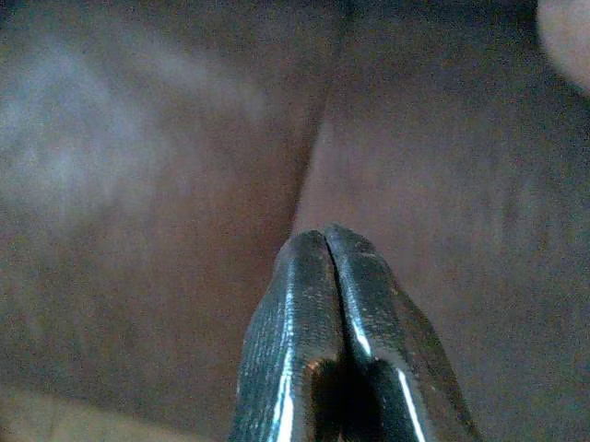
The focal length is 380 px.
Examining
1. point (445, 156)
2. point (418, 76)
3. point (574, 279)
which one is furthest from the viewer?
point (418, 76)

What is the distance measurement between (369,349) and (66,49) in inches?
20.90

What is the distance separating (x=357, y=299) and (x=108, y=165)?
355 mm

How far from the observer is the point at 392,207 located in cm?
32.9

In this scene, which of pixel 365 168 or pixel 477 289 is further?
pixel 365 168

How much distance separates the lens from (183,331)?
1.032 feet

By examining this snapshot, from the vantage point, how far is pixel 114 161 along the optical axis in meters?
0.36

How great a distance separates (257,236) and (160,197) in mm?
95

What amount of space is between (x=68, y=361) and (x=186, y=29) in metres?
0.38

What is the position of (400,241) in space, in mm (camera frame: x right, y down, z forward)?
(89, 19, 314)

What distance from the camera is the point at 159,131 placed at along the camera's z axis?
0.37 m

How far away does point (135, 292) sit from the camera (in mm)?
319

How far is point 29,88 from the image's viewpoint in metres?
0.41

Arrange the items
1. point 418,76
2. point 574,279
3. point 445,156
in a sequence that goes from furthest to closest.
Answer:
point 418,76, point 445,156, point 574,279

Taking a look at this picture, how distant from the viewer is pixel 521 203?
313mm

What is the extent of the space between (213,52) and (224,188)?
0.601 ft

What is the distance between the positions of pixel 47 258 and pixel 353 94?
0.34 meters

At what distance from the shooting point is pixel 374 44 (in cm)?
44.4

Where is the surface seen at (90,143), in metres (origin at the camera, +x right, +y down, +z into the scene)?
(-0.201, -0.075, 0.371)

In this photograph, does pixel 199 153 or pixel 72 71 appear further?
pixel 72 71

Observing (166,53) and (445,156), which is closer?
(445,156)

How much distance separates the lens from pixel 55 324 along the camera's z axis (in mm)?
322

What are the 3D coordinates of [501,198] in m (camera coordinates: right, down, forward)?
(0.176, -0.018, 0.317)
